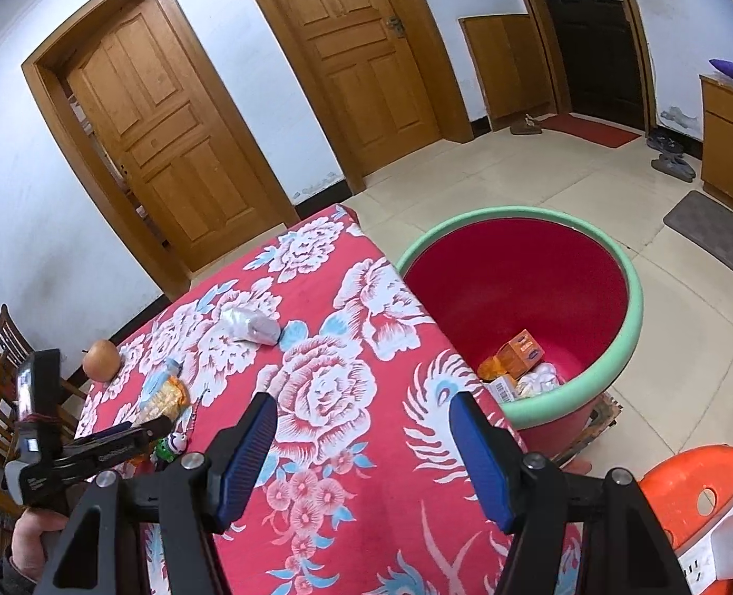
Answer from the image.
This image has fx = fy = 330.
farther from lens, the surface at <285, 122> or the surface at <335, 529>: the surface at <285, 122>
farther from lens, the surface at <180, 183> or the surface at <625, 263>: the surface at <180, 183>
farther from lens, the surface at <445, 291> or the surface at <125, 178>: the surface at <125, 178>
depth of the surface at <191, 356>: 0.34 metres
